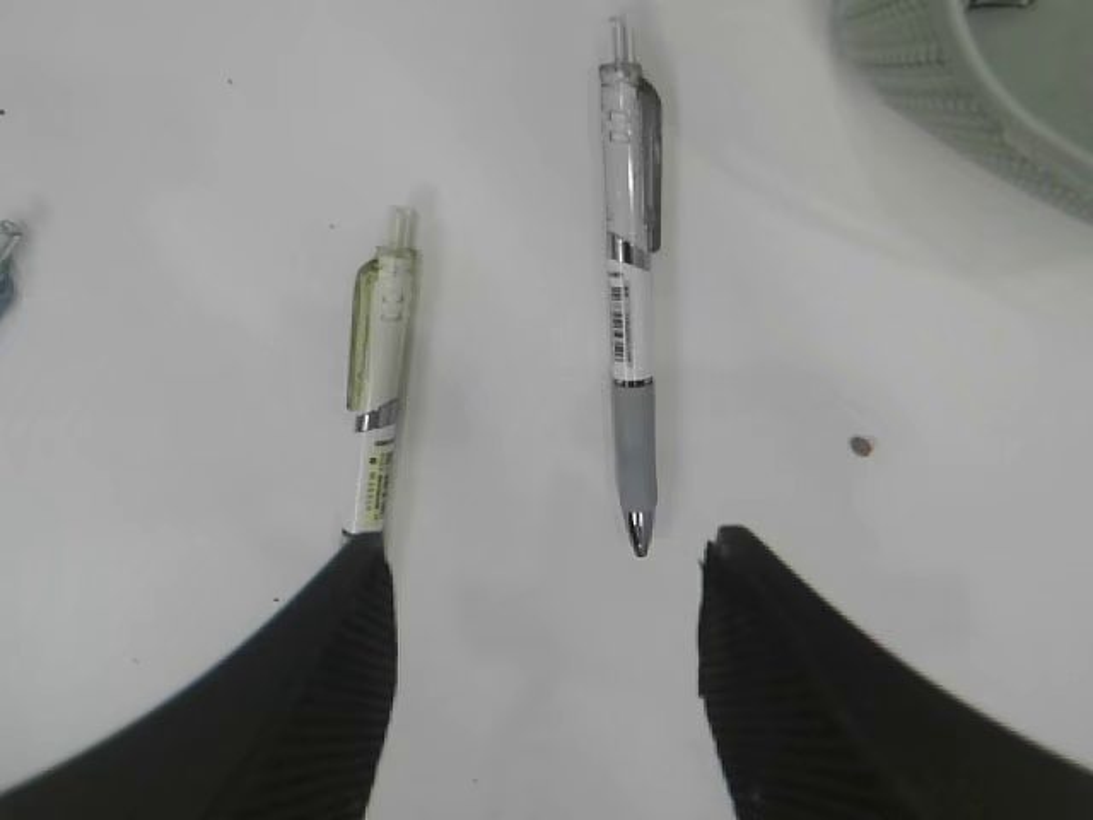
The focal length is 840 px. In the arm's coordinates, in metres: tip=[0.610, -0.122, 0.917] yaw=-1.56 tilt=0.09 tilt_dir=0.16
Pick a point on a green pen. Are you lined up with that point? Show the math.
Green pen: at (379, 368)
Where the gripper would land: (539, 321)
Error right in the picture: about -0.044 m
Error up in the picture: about -0.012 m
Picture right, in the arm's axes = (cos(yaw), sin(yaw)) = (cos(-1.56), sin(-1.56)) = (0.011, -1.000)
Picture up, in the arm's axes = (-sin(yaw), cos(yaw)) = (1.000, 0.011)
Move = error right * picture right + error up * picture up = -0.044 * (0.011, -1.000) + (-0.012) * (1.000, 0.011) = (-0.012, 0.044) m
Goal = tip + move = (0.610, -0.122) + (-0.012, 0.044) = (0.598, -0.078) m
Length of the move = sqrt((-0.012)^2 + 0.044^2) = 0.046 m
Lined up (within 0.02 m)? 0.046 >= 0.02, so no
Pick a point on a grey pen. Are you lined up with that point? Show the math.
Grey pen: at (625, 325)
Where the gripper would land: (539, 321)
Error right in the picture: about 0.024 m
Error up in the picture: about 0.001 m
Picture right, in the arm's axes = (cos(yaw), sin(yaw)) = (cos(-1.56), sin(-1.56)) = (0.011, -1.000)
Picture up, in the arm's axes = (-sin(yaw), cos(yaw)) = (1.000, 0.011)
Move = error right * picture right + error up * picture up = 0.024 * (0.011, -1.000) + 0.001 * (1.000, 0.011) = (0.001, -0.024) m
Goal = tip + move = (0.610, -0.122) + (0.001, -0.024) = (0.611, -0.146) m
Length of the move = sqrt(0.001^2 + (-0.024)^2) = 0.024 m
Lined up (within 0.02 m)? 0.024 >= 0.02, so no
